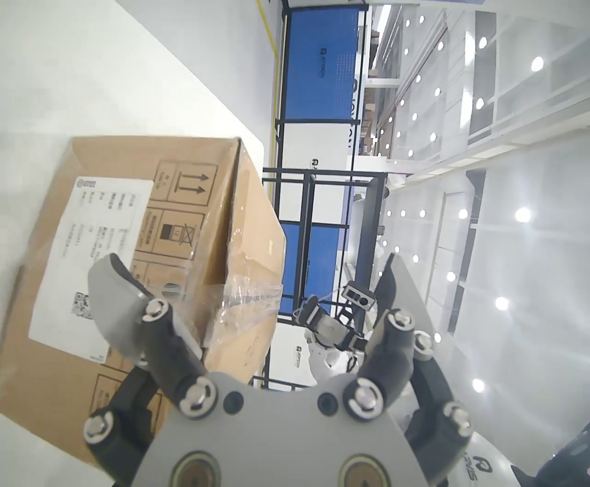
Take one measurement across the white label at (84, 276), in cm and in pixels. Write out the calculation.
True size ≈ 13.0 cm
Opposite edges: (64, 351), (111, 178)
Size in pixels = √((111 - 64)² + (351 - 178)²) = 179 px
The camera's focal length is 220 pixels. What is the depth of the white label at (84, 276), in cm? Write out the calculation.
Depth = focal length × true size / size in pixels = 220 × 13.0 / 179 = 16.0 cm
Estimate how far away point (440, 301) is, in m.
5.292
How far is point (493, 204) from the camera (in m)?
4.726
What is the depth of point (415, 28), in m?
3.880
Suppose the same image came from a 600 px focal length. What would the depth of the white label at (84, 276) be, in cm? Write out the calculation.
Depth = focal length × true size / size in pixels = 600 × 13.0 / 179 = 43.6 cm
